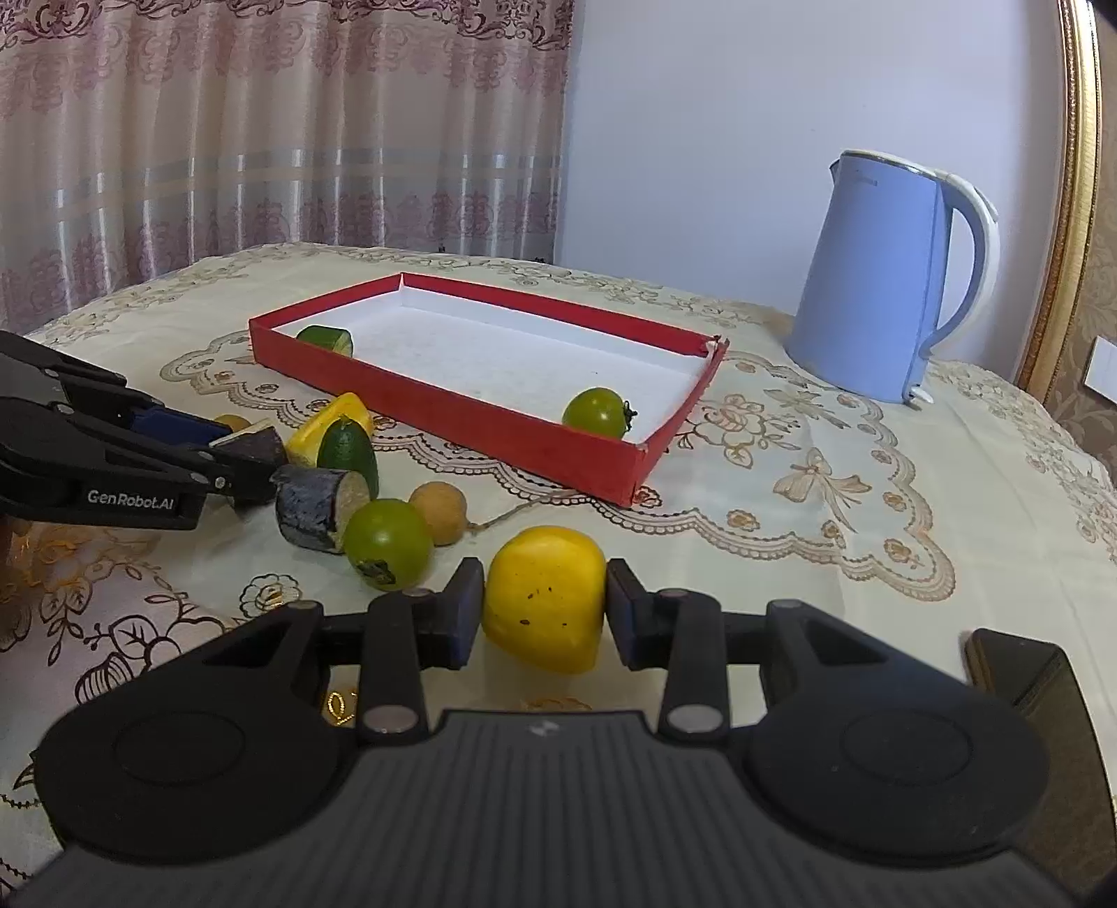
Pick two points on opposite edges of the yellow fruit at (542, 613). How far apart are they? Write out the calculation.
Physical span ≈ 3.9 cm
Opposite edges: (538, 669), (549, 527)
Apparent span = √((549 − 538)² + (669 − 527)²) = 142 px
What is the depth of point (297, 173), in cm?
89.0
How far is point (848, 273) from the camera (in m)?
0.405
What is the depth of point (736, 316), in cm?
58.8
